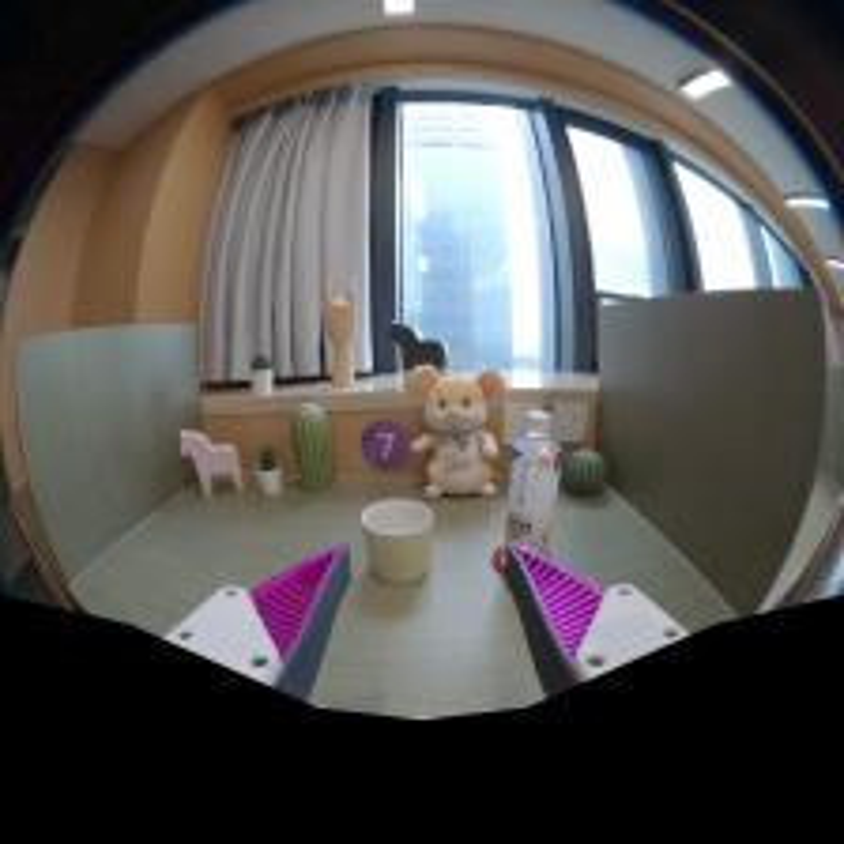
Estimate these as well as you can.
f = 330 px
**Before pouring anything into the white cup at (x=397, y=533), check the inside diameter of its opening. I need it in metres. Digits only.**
0.085

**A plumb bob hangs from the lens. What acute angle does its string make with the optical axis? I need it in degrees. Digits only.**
76

